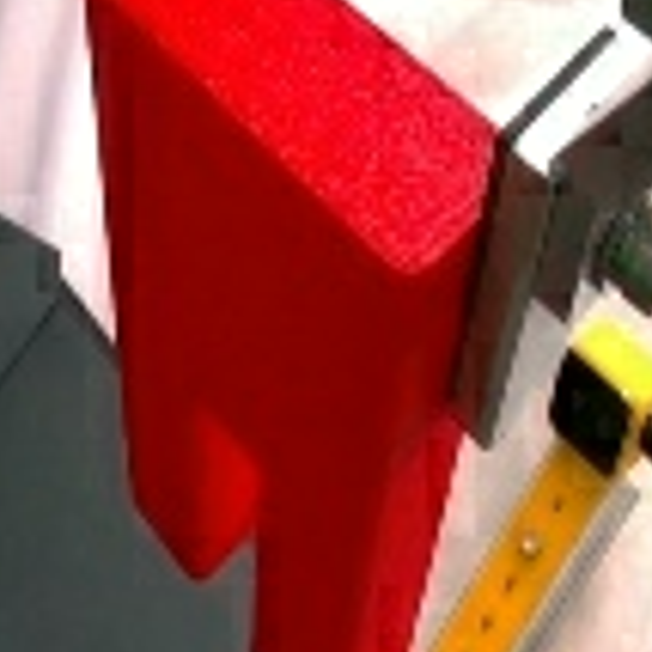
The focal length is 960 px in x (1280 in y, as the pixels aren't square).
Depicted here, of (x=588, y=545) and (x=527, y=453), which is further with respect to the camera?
(x=527, y=453)

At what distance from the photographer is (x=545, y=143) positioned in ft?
0.32

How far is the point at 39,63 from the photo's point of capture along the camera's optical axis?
839 millimetres

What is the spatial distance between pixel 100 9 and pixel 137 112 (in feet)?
0.04

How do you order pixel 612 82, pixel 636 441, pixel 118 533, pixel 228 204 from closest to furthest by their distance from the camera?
pixel 612 82
pixel 228 204
pixel 636 441
pixel 118 533

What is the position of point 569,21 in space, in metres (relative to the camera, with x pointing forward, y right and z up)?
(0.625, 0.154, 0.144)

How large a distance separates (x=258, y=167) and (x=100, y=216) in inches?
27.18

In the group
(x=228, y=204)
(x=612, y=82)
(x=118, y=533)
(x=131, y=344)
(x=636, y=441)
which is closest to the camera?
(x=612, y=82)

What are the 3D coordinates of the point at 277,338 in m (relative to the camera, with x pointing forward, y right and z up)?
(0.125, -0.006, -0.001)

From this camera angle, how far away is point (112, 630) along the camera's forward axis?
463 mm

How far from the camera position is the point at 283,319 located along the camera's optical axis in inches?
4.81

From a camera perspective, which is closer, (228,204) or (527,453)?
(228,204)

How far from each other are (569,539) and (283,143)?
15.90 inches

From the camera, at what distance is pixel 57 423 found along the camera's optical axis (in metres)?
0.54

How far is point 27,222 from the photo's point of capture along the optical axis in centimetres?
81.2

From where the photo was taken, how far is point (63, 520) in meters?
0.50

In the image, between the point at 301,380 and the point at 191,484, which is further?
the point at 191,484

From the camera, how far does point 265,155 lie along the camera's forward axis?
112 millimetres

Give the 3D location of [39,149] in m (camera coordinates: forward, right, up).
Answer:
(0.821, -0.249, 0.115)

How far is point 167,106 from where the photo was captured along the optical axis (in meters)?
0.12

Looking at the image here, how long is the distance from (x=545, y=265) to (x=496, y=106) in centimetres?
54.7

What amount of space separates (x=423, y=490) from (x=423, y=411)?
0.061ft

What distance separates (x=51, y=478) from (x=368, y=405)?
0.43 meters
